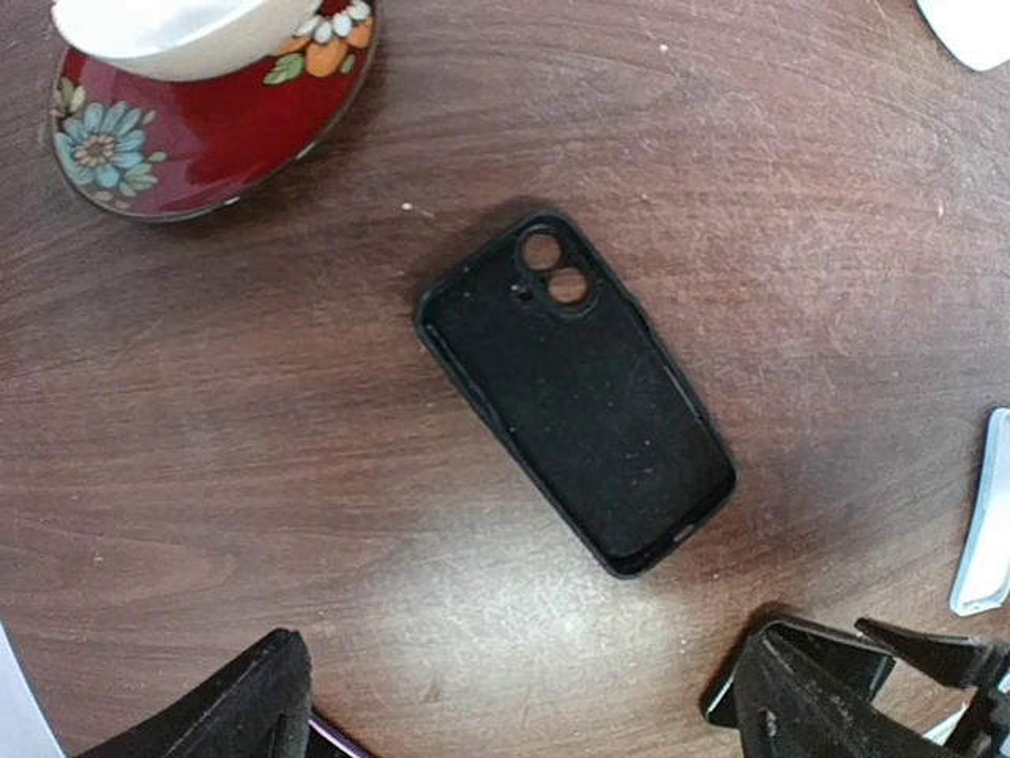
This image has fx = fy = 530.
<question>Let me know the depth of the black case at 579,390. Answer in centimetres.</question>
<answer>approx. 21.7 centimetres</answer>
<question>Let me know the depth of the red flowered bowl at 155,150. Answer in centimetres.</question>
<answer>approx. 17.2 centimetres</answer>
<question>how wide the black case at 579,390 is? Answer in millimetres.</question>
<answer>approx. 78 millimetres</answer>
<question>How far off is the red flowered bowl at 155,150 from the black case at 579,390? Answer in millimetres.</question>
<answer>approx. 210 millimetres</answer>
